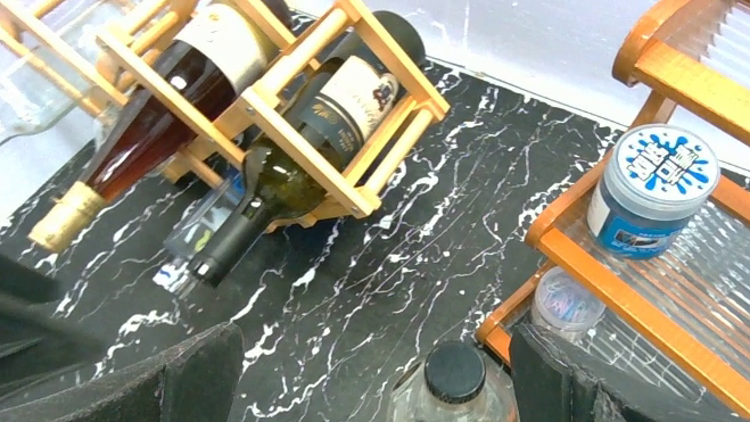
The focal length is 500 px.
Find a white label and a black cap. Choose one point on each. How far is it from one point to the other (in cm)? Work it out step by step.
White label: pixel (363, 89), depth ≈ 41.6 cm
Black cap: pixel (453, 364), depth ≈ 22.6 cm
Difference in the image plane ≈ 20.6 cm
Depth difference = 41.6 - 22.6 = 19.0 cm
Total distance = sqrt(difference in the image plane^2 + depth difference^2) = sqrt(20.6^2 + 19.0^2) = 28.0 cm
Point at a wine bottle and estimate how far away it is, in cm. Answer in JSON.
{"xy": [215, 59], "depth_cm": 45.3}
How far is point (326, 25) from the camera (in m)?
0.372
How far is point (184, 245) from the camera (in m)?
0.461
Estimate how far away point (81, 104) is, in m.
0.525
